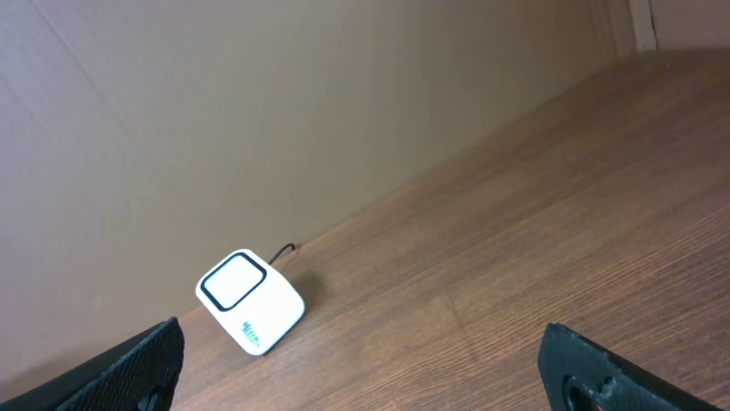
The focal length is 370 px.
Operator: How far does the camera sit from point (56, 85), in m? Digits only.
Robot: 0.506
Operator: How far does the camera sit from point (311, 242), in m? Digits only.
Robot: 0.639
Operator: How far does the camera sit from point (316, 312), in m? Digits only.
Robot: 0.457
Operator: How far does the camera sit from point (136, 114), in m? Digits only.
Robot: 0.535
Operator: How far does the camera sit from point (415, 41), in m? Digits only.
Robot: 0.554
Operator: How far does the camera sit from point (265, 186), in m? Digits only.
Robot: 0.605
